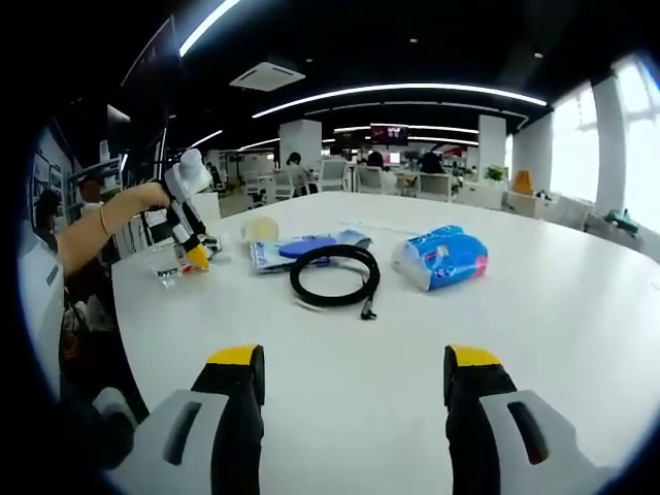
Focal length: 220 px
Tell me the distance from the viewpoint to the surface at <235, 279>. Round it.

31 centimeters

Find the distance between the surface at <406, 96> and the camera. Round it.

385 centimeters

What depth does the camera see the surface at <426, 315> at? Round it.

24 centimeters

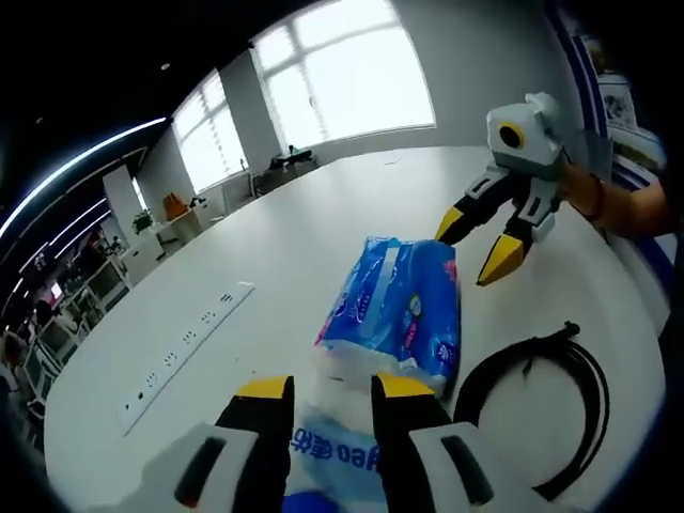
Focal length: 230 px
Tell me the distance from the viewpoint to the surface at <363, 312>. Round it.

14 centimeters

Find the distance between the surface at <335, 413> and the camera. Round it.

14 centimeters

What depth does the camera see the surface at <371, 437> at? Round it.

10 centimeters

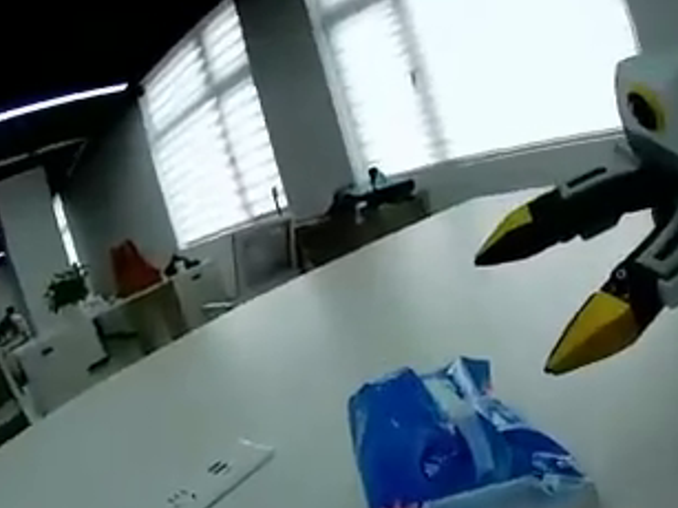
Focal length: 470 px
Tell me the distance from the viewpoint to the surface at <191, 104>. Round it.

367 centimeters

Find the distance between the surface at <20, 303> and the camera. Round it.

421 centimeters

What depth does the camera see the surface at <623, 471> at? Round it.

19 centimeters

